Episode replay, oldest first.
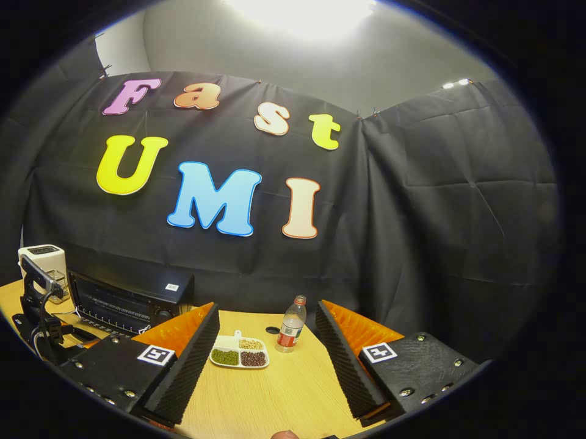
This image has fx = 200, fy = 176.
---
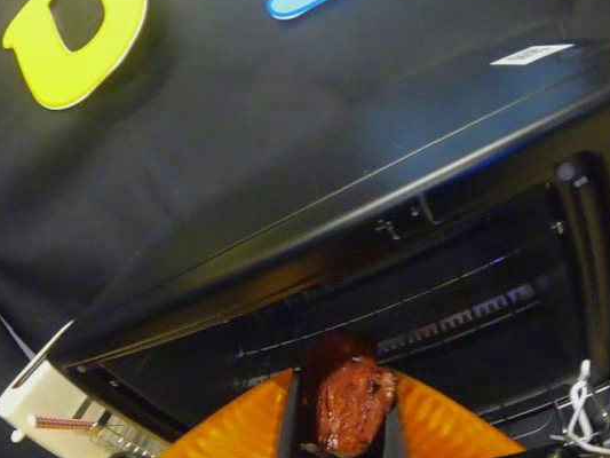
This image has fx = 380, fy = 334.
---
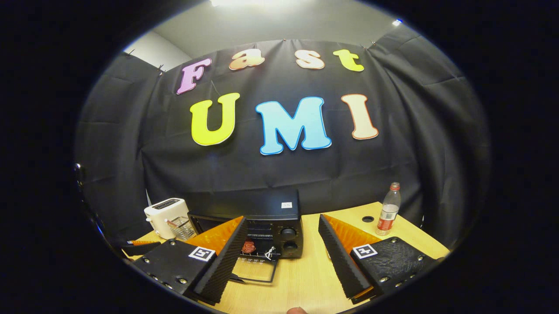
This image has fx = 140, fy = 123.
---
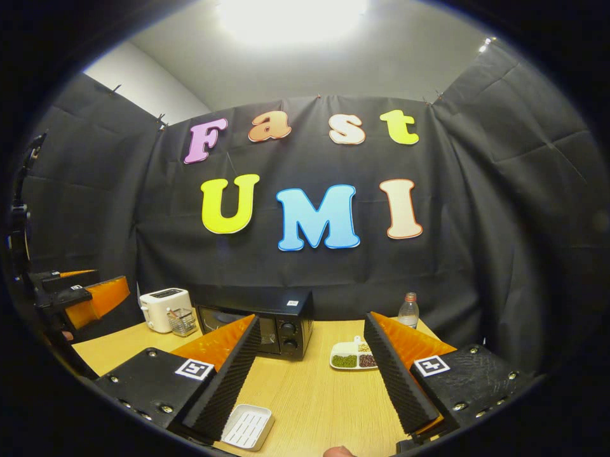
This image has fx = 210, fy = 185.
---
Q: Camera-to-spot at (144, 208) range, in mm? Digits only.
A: 941
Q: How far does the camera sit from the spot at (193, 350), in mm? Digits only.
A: 80
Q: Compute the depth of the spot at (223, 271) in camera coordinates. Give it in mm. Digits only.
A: 862
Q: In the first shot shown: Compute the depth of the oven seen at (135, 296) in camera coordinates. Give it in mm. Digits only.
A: 270
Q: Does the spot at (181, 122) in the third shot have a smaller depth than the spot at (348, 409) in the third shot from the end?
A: Nope
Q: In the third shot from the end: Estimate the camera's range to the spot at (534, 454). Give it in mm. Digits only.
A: 59
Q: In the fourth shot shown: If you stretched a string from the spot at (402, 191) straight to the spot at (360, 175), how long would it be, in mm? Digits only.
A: 208
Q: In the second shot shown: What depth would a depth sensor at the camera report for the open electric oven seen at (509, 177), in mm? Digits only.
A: 79
